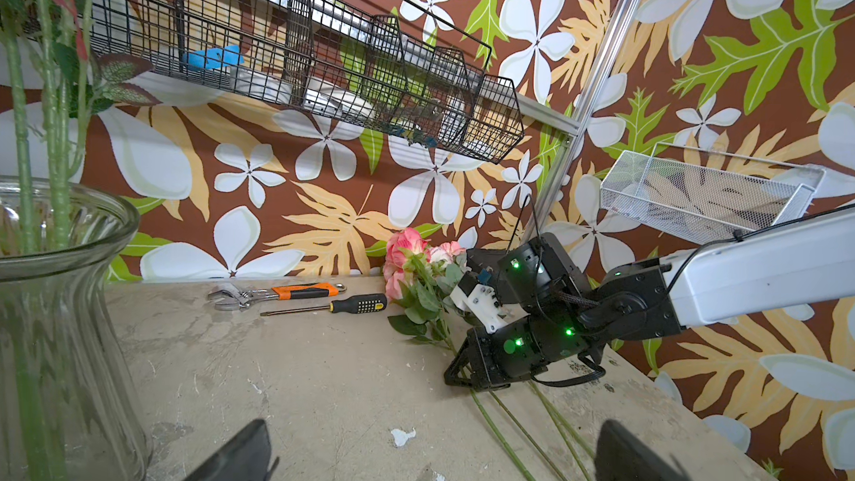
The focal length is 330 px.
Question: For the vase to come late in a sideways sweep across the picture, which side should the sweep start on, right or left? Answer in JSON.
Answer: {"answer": "right"}

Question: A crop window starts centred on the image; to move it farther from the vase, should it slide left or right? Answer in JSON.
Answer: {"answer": "right"}

